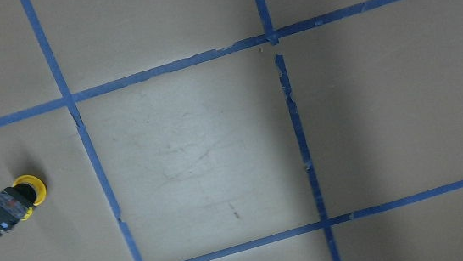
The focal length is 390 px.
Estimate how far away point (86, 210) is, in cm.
48.3
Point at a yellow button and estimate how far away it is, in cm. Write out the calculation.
Pixel: (12, 202)
Opposite edges: (2, 190), (23, 220)
Apparent span = √((23 − 2)² + (220 − 190)²) = 37 px
Actual span ≈ 4.0 cm
Distance = focal length × actual span / apparent span = 390 × 4.0 / 37 = 42.2 cm
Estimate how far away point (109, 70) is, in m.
0.438
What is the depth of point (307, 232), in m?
0.496
